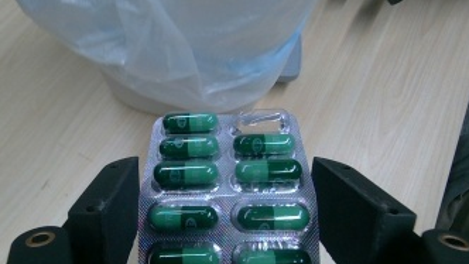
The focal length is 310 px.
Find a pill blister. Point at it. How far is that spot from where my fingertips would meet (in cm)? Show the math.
Where the fingertips would meet: at (223, 178), depth: about 11.4 cm
Pill blister: at (228, 222), depth: about 8.5 cm
Ahead = object depth - fingertip depth = 8.5 - 11.4 = -2.9 cm
Right of the fingertips: about -0.1 cm
Down from the fingertips: about 1.0 cm
Straight-line distance = sqrt(ahead^2 + right^2 + down^2) = sqrt((-2.9)^2 + (-0.1)^2 + 1.0^2) = 3.1 cm
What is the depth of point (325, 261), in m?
0.271
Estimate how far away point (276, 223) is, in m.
0.082
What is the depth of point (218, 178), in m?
0.090
